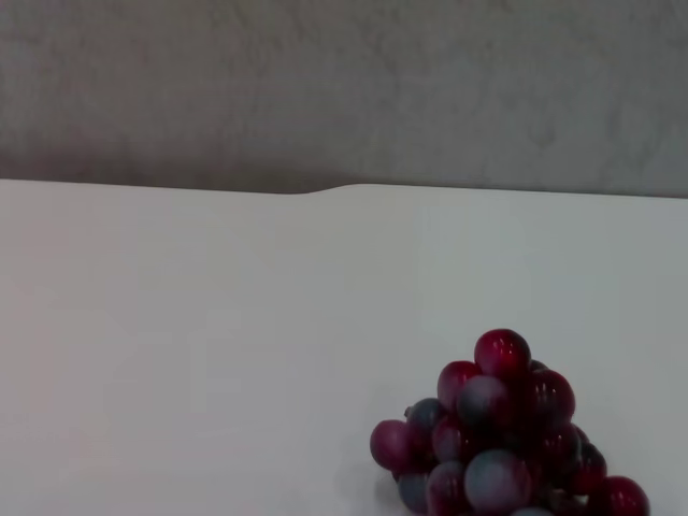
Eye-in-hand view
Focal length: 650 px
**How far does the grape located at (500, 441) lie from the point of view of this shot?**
23.1 cm

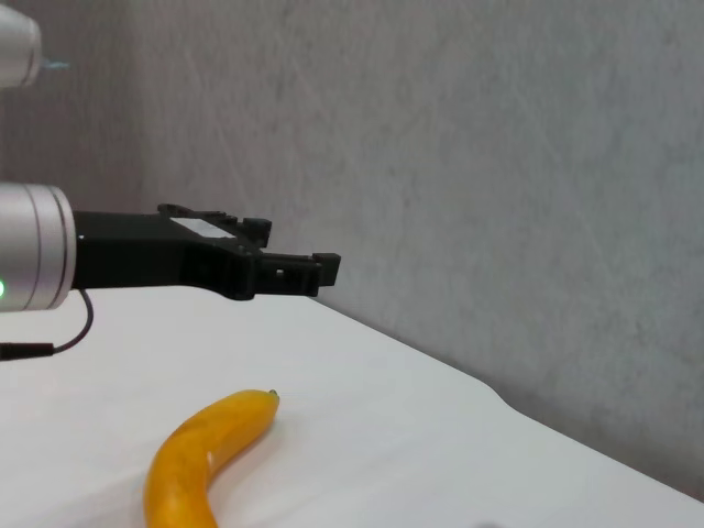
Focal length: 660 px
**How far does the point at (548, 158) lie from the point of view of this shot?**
63.0 cm

